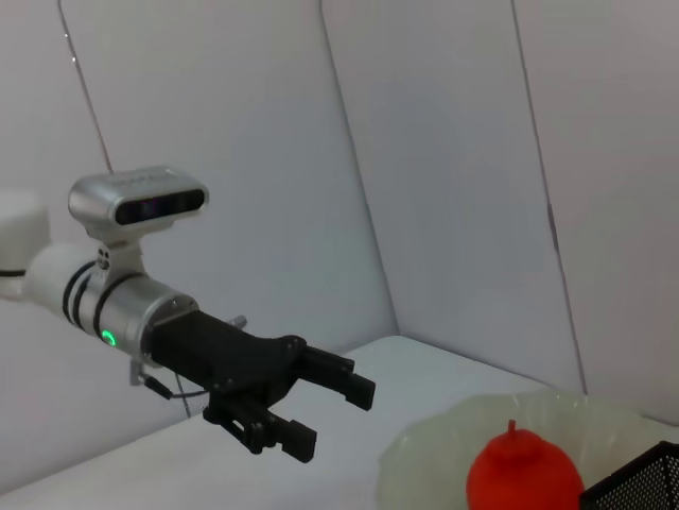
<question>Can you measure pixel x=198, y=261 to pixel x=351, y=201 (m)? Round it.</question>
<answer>0.25</answer>
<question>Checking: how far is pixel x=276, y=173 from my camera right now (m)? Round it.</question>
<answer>0.92</answer>
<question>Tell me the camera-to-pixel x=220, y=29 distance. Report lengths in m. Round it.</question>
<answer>0.86</answer>
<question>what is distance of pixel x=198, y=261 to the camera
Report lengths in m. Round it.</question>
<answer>0.89</answer>
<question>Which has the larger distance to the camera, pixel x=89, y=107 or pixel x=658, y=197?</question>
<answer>pixel x=89, y=107</answer>
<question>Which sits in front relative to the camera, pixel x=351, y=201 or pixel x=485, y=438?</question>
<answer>pixel x=485, y=438</answer>
